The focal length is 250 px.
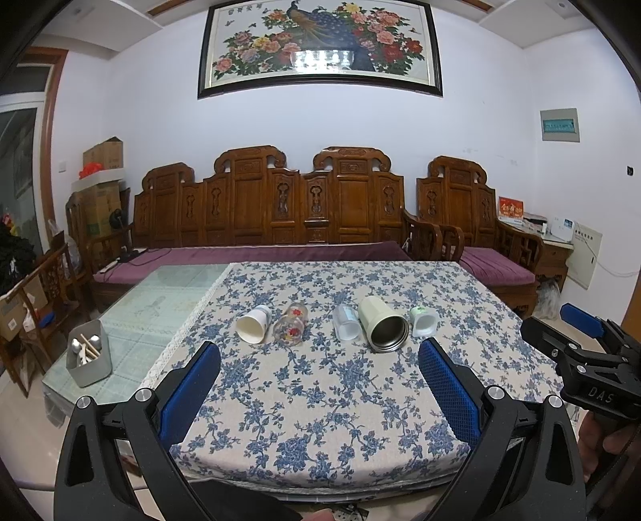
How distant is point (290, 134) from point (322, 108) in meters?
0.288

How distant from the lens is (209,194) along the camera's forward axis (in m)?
1.570

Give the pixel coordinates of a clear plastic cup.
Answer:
[346,322]

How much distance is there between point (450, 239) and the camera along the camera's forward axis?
3.736 ft

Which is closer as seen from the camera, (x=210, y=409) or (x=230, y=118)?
(x=210, y=409)

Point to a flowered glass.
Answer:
(291, 323)

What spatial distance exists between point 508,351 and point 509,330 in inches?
4.18

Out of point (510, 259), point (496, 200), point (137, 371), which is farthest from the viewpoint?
point (496, 200)

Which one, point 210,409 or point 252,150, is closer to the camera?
point 210,409

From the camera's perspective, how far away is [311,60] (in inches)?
49.14

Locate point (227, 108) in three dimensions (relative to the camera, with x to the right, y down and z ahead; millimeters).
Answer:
(-667, -1179, 1389)

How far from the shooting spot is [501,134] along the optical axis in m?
1.353

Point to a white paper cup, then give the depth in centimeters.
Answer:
(252, 323), 51.8 centimeters

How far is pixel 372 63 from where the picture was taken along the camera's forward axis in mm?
1242

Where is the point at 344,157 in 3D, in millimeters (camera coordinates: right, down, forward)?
(159, -761, 1501)

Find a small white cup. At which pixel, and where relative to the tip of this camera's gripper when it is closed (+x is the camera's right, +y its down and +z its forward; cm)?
(423, 321), offset (24.8, 8.2, 41.6)

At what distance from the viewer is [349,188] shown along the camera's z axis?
61.10 inches

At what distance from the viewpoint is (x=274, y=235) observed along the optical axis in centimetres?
160.7

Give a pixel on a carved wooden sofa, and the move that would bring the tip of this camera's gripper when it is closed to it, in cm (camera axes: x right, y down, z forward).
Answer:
[273, 209], offset (-31.4, -45.7, 145.4)

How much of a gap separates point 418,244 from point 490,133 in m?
1.245

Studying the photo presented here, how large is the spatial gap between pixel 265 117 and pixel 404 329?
1.606m

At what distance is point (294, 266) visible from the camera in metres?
0.950

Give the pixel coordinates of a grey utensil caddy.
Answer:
[89,353]
